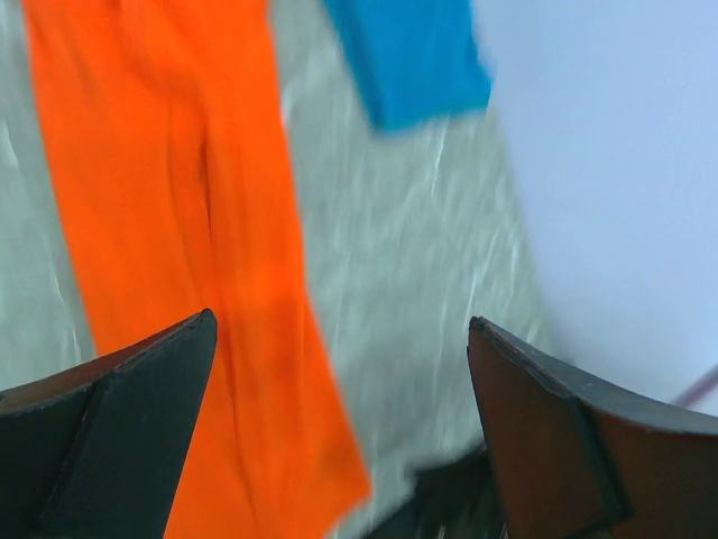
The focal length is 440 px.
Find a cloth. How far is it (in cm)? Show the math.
Pixel: (158, 96)
Edges: (80, 288), (301, 241)
Size in the image = sqrt((301 - 80)**2 + (288 - 241)**2) = 226 px
Physical size ~ 18.7 cm
Distance from the camera = focal length * physical size / size in the image = 440 * 18.7 / 226 = 36.4 cm
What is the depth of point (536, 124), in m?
0.648
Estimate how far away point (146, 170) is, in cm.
34.7
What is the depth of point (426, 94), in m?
0.540
